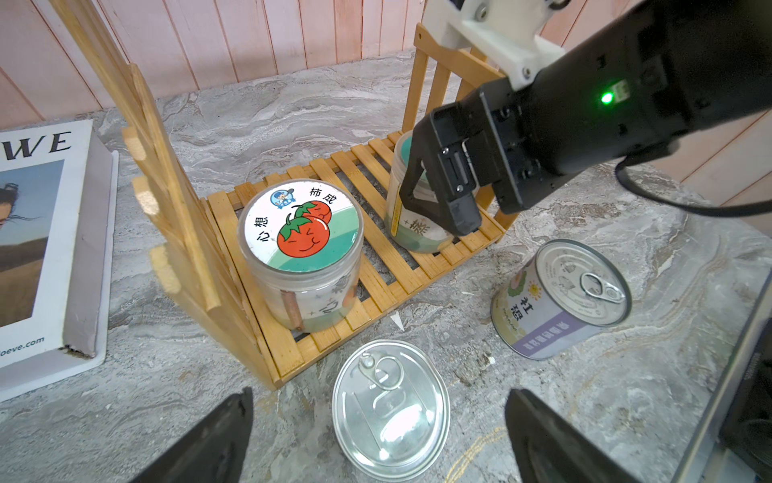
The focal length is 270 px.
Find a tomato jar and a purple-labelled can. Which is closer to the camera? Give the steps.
Tomato jar: at (301, 223), depth ≈ 18.0 cm
Purple-labelled can: at (567, 297), depth ≈ 20.6 cm
Comparison: 18.0 < 20.6
Closer: tomato jar
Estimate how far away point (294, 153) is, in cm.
37.9
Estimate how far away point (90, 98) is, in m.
0.41
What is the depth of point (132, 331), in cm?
23.3
